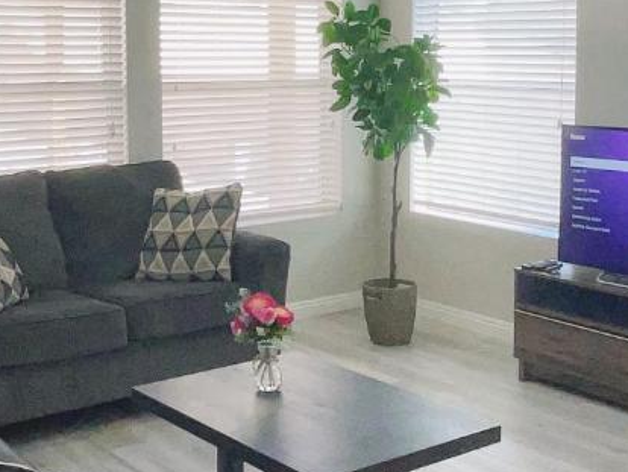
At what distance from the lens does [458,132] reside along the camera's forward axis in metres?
5.70

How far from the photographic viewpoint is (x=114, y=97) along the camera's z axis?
5.24 metres

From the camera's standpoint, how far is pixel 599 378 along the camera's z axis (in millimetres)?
4516

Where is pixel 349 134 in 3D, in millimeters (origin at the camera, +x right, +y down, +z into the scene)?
(206, -583, 6114)

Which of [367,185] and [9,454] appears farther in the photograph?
[367,185]

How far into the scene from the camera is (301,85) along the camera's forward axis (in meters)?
5.93

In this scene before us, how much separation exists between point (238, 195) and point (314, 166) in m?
1.25

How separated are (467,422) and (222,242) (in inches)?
79.3

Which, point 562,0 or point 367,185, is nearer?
point 562,0

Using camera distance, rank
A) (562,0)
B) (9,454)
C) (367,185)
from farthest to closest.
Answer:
1. (367,185)
2. (562,0)
3. (9,454)

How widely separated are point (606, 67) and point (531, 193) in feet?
2.57

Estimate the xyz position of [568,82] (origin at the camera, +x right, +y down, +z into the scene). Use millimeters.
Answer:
(1218, -734, 5074)

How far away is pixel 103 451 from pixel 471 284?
7.71ft

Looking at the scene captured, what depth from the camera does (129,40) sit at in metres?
5.21

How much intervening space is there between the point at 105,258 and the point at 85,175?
1.31 ft

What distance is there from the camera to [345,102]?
5.43 meters

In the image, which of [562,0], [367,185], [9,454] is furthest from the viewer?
[367,185]

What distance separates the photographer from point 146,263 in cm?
476

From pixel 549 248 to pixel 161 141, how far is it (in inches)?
78.4

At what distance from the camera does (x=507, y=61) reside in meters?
5.36

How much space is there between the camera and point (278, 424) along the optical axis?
298 cm

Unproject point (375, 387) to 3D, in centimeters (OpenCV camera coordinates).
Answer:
(19, 45, 328)
